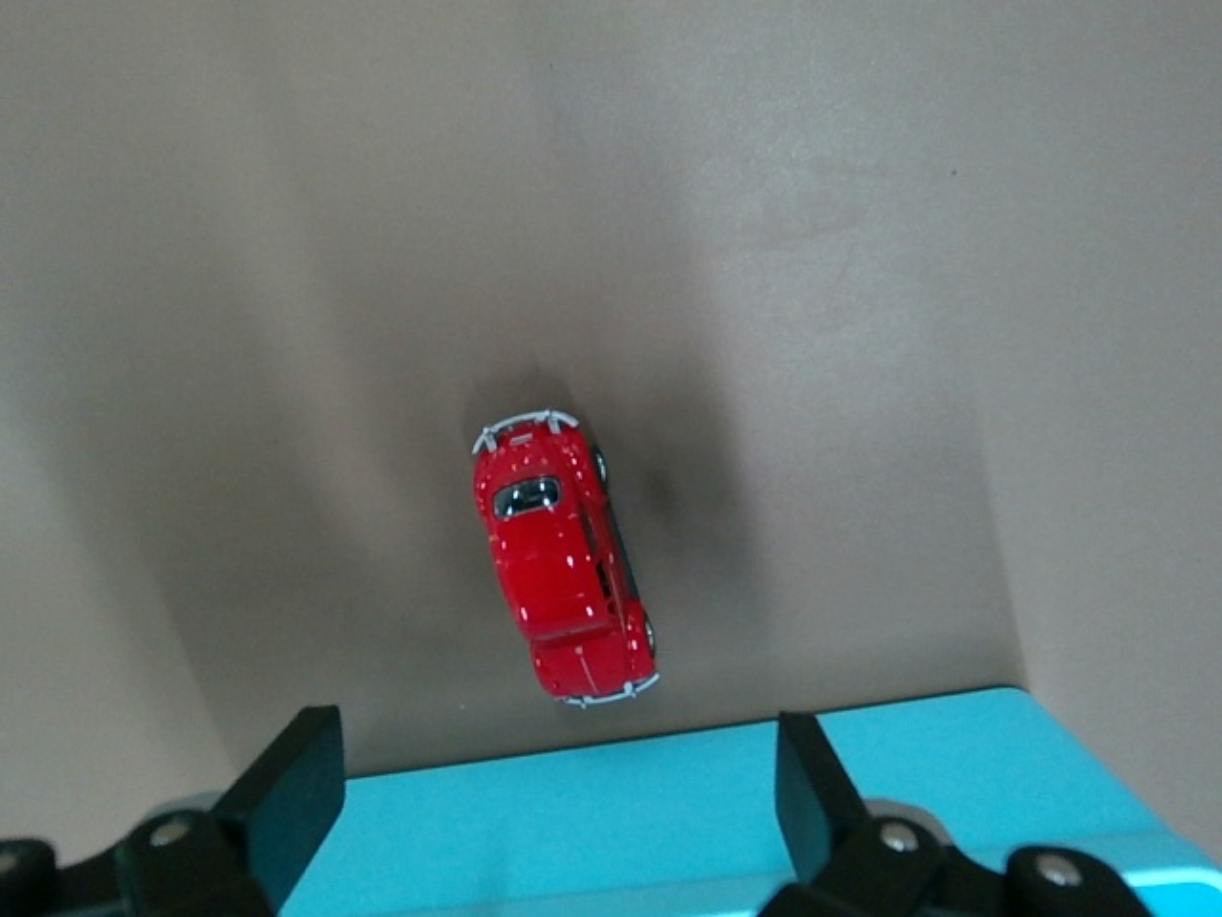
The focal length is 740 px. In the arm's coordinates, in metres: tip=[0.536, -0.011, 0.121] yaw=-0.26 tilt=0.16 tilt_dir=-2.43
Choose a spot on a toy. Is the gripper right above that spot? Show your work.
Toy: at (541, 478)
Going straight down, the gripper lands at: (608, 562)
Gap right in the picture ≈ -0.022 m
Gap up in the picture ≈ 0.030 m
Picture right, in the arm's axes = (cos(yaw), sin(yaw)) = (cos(-0.26), sin(-0.26)) = (0.966, -0.257)
Picture up, in the arm's axes = (-sin(yaw), cos(yaw)) = (0.257, 0.966)
Move = gap right × picture right + gap up × picture up = -0.022 × (0.966, -0.257) + 0.030 × (0.257, 0.966) = (-0.014, 0.035) m
New position = tip + move = (0.536, -0.011) + (-0.014, 0.035) = (0.522, 0.024) m
Length of the move = √((-0.014)² + 0.035²) = 0.038 m
Lined up (within 0.02 m)? 0.038 ≥ 0.02, so no
